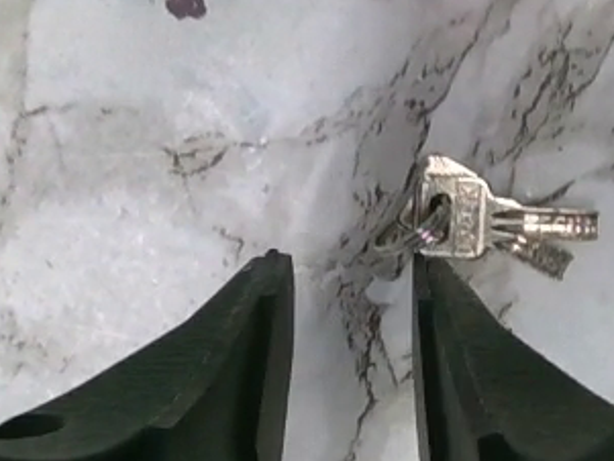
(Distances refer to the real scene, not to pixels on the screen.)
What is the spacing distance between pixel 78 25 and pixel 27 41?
1.2 cm

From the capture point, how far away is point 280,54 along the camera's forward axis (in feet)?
0.56

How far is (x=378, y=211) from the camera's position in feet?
0.58

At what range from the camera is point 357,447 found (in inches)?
7.55

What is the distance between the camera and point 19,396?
19.5 cm

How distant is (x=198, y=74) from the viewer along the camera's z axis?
17.2cm

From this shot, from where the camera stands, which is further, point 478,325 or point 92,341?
point 92,341

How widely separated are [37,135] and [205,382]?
0.11m

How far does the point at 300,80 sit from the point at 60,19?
0.05 meters

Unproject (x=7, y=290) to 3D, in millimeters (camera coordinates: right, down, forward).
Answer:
(-67, 13, 188)

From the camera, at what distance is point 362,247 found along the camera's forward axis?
0.18 meters

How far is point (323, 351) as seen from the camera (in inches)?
7.34

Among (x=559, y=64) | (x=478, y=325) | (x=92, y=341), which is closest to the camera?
(x=478, y=325)

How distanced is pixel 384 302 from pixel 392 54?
0.06m

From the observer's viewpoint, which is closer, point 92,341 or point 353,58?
point 353,58

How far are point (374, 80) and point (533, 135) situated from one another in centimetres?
3.7

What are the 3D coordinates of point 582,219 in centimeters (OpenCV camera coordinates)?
(6.1, -0.2, 17.4)

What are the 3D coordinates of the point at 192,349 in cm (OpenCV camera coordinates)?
(-1.3, 1.4, 9.9)

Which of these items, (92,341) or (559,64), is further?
(92,341)

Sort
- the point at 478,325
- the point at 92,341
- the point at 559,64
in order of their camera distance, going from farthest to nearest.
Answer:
the point at 92,341, the point at 559,64, the point at 478,325

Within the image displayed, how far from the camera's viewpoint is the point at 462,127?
17.1 centimetres

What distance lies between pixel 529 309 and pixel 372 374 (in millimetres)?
39

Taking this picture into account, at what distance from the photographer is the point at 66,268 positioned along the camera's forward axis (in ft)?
0.61
